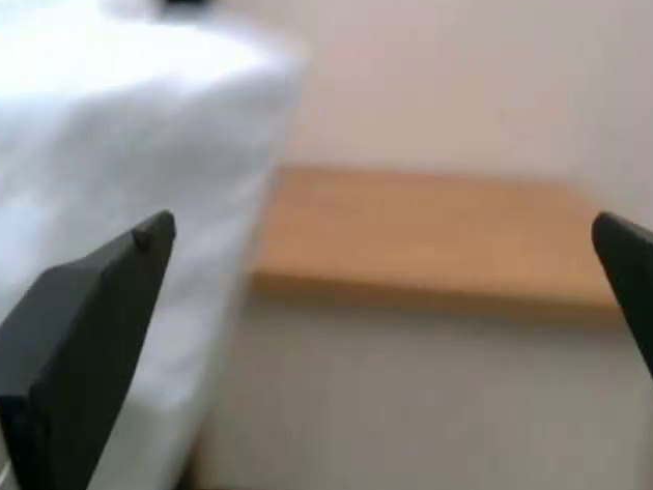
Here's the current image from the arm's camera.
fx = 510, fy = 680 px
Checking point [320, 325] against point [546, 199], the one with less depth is point [320, 325].
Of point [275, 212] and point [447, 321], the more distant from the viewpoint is point [275, 212].
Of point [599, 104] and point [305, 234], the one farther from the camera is point [599, 104].
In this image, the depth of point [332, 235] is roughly 18 inches.
